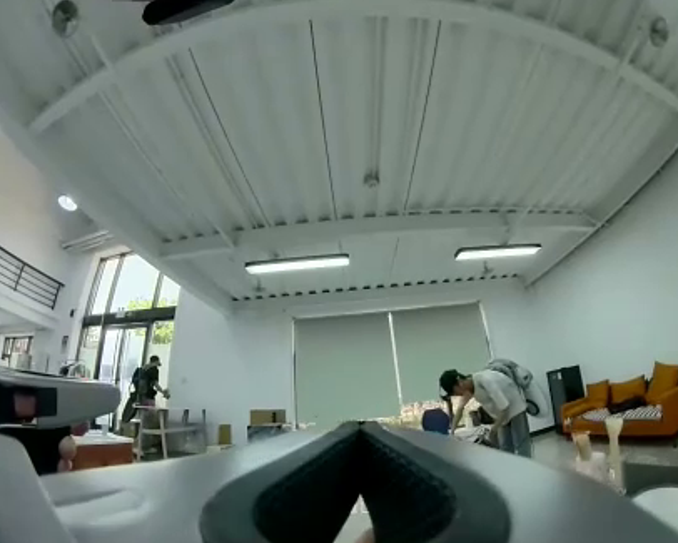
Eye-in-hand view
Question: What's the depth of point (144, 268) in this frame?
Options: 507 cm | 261 cm
Answer: 507 cm

Question: What's the depth of point (409, 391) in this frame?
Options: 716 cm | 373 cm
Answer: 373 cm

Question: What's the depth of the bent-over person located at (493, 400) in this frame?
Options: 233 cm | 165 cm
Answer: 165 cm

Question: What's the depth of point (334, 223) in this frame?
Options: 956 cm | 260 cm | 401 cm | 619 cm
Answer: 260 cm

Question: What's the depth of point (374, 279) in this frame?
Options: 400 cm | 1193 cm | 691 cm | 232 cm
Answer: 400 cm

